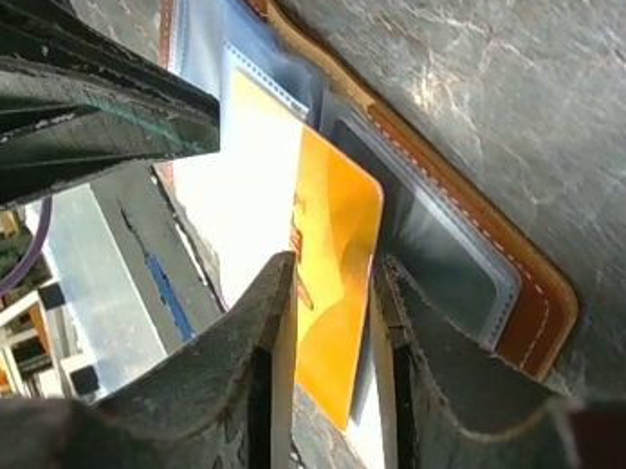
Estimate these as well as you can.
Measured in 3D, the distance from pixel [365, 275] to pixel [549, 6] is 73 millimetres.
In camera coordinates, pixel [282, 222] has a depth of 182 millimetres.
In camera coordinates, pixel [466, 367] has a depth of 87 millimetres.
